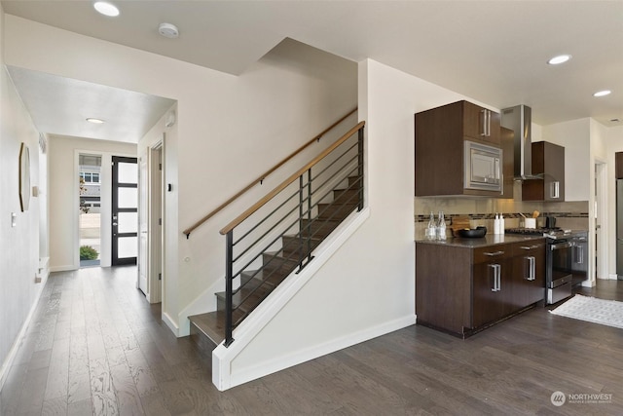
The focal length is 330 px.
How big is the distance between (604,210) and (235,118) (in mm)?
6194

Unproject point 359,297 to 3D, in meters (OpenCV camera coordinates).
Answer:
(0.44, 0.82, 3.04)

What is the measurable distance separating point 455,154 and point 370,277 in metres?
1.45

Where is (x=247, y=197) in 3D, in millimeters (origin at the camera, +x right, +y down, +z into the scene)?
(-685, -115, 3572)

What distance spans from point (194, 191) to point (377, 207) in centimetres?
179

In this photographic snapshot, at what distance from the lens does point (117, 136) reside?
4816mm

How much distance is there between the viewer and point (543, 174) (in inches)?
191

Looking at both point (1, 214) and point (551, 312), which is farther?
point (551, 312)

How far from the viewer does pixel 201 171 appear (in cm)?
329

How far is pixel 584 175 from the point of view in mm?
5145

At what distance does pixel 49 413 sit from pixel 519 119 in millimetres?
5697

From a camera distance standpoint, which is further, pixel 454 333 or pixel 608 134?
pixel 608 134

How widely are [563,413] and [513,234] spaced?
9.28 feet

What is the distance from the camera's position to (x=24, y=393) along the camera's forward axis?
2246 millimetres

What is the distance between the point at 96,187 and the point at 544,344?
8.47 m

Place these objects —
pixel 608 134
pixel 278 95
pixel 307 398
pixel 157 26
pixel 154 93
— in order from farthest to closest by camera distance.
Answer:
pixel 608 134 → pixel 278 95 → pixel 154 93 → pixel 157 26 → pixel 307 398

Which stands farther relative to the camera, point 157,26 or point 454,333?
point 454,333

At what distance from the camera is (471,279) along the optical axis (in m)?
3.02

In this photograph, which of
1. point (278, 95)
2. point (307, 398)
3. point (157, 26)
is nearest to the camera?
point (307, 398)

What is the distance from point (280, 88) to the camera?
3816mm

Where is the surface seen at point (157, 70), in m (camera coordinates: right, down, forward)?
(-1.40, -1.25, 3.03)

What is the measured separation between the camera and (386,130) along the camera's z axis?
332 centimetres

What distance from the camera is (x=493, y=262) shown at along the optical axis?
10.7ft
